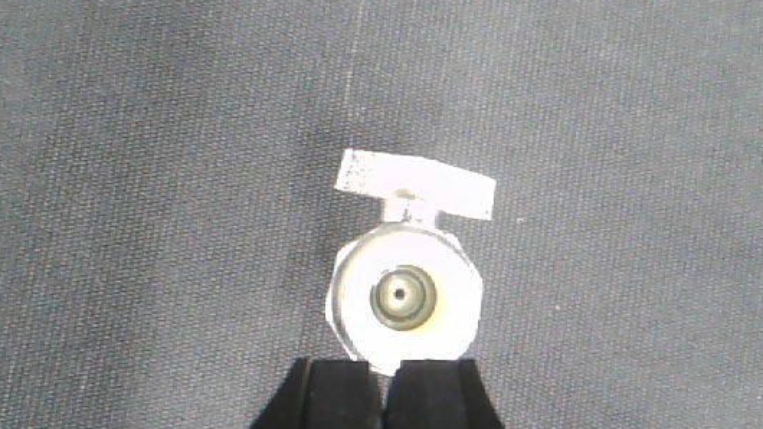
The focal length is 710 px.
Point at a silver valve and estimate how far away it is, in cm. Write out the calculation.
Location: (403, 301)
Edge pixels: (335, 258), (478, 275)
Apparent size = √((478 − 335)² + (275 − 258)²) = 144 px
Actual size ≈ 3.9 cm
Distance from the camera = focal length × actual size / apparent size = 710 × 3.9 / 144 = 19.2 cm
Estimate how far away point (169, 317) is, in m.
0.267
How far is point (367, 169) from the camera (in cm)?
22.3
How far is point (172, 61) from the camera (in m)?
0.273
